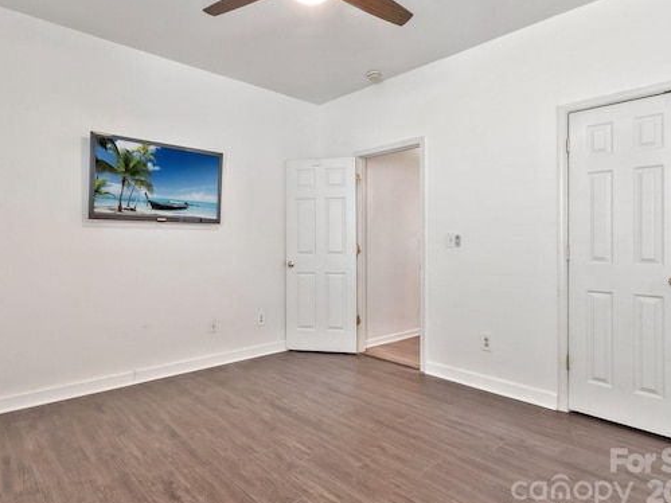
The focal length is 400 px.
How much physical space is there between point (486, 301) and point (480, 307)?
0.22ft

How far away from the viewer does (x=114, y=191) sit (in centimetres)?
317

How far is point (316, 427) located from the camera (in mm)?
2623

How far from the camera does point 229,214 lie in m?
3.98

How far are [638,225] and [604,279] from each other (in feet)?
1.31

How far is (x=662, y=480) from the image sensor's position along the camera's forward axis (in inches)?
83.5

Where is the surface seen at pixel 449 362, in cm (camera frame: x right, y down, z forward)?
(99, 96, 359)

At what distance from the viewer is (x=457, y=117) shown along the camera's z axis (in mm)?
3509

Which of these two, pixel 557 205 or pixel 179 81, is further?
pixel 179 81

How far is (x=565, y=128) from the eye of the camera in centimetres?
290

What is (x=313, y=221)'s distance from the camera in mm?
4380

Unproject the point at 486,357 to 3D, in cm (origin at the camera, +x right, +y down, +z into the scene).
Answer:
(122, 85, 335)

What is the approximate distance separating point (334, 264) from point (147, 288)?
74.0 inches

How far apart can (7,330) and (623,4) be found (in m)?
4.68

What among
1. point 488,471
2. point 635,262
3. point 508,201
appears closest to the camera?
point 488,471

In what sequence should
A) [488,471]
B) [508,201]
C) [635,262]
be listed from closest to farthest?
[488,471]
[635,262]
[508,201]

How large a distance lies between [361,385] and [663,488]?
1928mm

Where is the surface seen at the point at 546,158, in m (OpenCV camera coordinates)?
(1.54, -0.69, 3.00)

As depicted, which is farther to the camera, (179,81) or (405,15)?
(179,81)

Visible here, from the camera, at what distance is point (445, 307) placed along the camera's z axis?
3614mm

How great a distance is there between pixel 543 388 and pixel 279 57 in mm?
3407

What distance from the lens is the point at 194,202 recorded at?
3.67 meters
